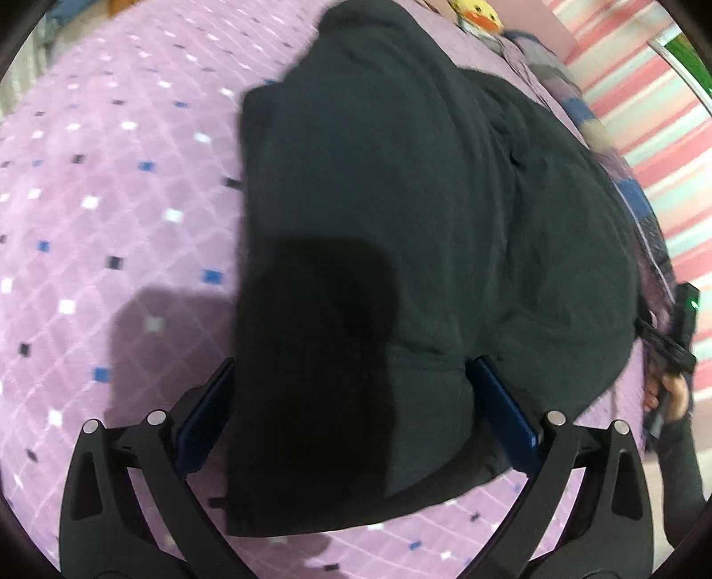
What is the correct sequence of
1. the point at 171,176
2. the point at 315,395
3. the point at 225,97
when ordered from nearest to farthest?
1. the point at 315,395
2. the point at 171,176
3. the point at 225,97

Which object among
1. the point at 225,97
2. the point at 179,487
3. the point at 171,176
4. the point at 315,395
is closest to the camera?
the point at 179,487

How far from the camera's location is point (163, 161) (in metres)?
0.098

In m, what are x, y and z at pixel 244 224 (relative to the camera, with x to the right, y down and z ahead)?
(-0.049, -0.026, 0.111)

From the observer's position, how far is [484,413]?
9.0 centimetres

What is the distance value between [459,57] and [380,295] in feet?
2.034

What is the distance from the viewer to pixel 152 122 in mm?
98

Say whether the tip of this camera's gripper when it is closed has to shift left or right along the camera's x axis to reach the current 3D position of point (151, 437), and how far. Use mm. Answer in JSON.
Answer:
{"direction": "left", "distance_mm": 54}

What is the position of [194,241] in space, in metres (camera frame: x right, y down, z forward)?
(-0.066, -0.017, 0.098)

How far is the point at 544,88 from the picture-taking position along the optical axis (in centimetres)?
79.9

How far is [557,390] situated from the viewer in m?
0.101

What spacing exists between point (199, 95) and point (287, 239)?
0.122 metres

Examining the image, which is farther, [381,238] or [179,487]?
[381,238]

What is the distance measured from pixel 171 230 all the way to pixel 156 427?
0.253ft

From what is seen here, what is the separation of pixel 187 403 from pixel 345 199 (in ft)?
0.283

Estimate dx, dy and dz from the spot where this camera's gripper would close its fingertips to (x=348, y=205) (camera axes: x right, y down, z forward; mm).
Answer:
(-2, -61, -38)

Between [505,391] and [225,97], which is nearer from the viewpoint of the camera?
[505,391]

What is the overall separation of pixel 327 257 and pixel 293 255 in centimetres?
1.2

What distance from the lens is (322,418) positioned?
0.076m

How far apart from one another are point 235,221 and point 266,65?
5.65 inches

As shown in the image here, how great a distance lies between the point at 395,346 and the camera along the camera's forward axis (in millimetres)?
87

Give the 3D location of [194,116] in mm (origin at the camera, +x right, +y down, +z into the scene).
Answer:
(-89, -92, 112)

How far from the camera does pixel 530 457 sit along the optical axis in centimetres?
5.3

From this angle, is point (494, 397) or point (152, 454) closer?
point (152, 454)

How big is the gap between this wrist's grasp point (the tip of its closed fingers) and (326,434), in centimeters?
5.8

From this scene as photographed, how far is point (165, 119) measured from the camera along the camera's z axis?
0.102 meters
